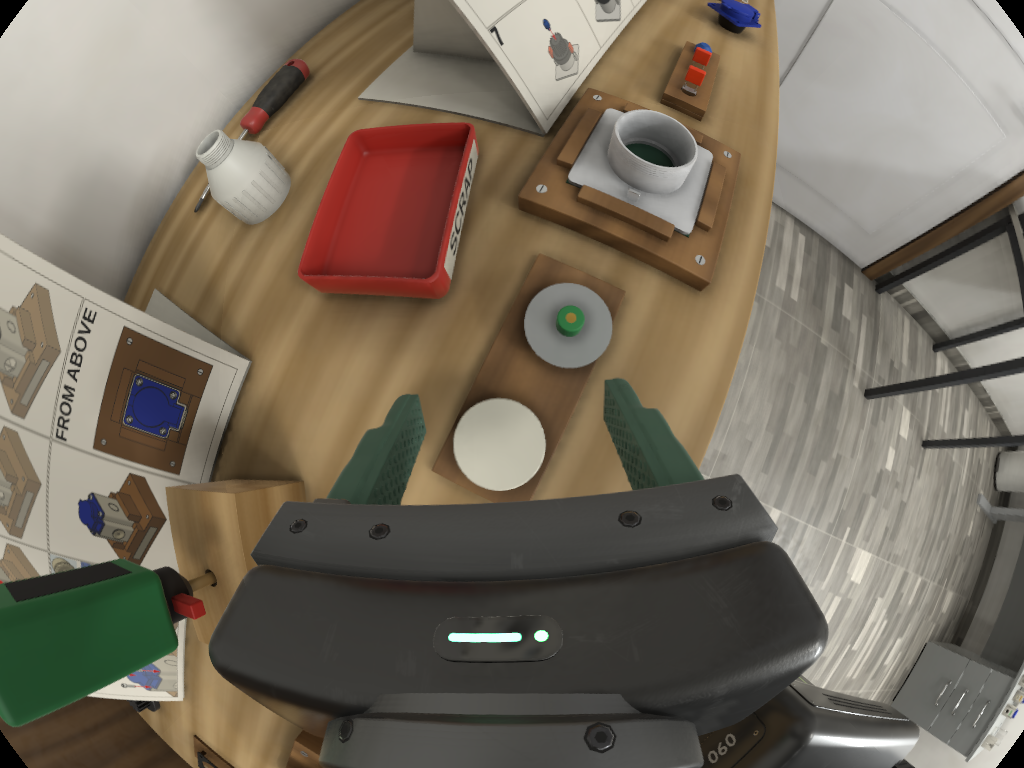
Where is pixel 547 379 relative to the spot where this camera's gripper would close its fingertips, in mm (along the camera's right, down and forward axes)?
(20, -13, 52)

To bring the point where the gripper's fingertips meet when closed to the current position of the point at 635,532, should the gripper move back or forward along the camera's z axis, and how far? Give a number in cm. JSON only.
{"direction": "back", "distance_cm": 10.0}

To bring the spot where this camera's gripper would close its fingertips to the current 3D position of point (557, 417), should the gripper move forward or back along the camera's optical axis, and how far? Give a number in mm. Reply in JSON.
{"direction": "forward", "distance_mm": 48}

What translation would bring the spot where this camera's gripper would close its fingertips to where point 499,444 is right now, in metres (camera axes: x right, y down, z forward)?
(-0.007, 0.022, 0.033)

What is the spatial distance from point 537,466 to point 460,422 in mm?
48

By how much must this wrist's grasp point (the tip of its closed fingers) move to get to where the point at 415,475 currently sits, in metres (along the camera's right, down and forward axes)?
(-0.059, 0.046, 0.053)

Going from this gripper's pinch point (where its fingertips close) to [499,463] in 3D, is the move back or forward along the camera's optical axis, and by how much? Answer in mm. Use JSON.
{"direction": "forward", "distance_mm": 32}

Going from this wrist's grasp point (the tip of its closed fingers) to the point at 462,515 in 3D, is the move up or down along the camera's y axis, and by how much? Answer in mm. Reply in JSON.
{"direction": "down", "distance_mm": 17}

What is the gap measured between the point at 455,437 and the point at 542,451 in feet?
0.155

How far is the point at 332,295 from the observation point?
23.5cm

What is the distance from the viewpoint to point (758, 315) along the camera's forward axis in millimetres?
979

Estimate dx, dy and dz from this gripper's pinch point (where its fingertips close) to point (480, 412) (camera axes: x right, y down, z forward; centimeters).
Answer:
(-1.7, 0.5, 3.6)

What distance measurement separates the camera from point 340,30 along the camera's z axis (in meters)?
0.290

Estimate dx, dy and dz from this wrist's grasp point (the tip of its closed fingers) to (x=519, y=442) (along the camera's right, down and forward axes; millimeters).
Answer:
(4, 21, 33)

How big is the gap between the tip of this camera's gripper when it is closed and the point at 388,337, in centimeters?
11.0

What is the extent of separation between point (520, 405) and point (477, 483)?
0.048 m

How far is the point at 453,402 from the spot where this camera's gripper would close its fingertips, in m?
0.067

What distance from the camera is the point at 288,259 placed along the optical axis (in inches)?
9.50

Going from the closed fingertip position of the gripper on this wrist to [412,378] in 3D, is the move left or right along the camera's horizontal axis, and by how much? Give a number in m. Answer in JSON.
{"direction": "left", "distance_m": 0.061}

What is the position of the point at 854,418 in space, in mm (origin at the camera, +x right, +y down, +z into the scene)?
(1207, 122, 916)
